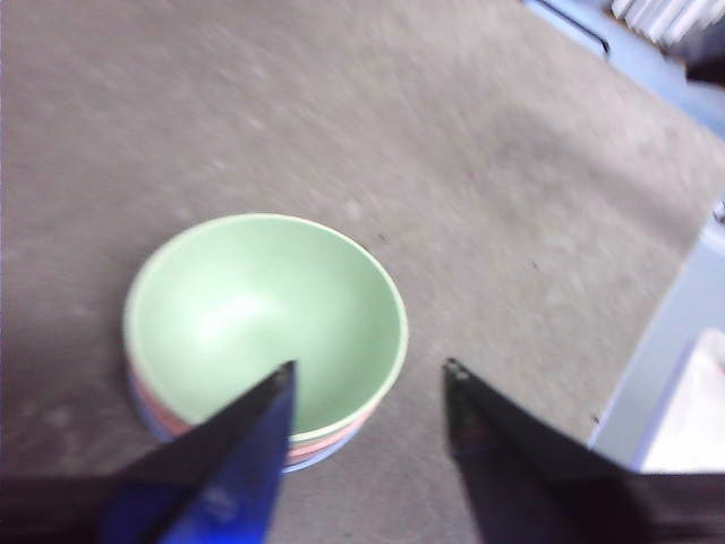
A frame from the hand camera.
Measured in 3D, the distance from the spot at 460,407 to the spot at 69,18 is 652 millimetres.
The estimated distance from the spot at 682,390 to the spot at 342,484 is 361 millimetres.
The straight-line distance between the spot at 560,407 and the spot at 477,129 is 367 millimetres.
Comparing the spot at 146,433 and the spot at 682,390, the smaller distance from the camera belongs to the spot at 146,433.
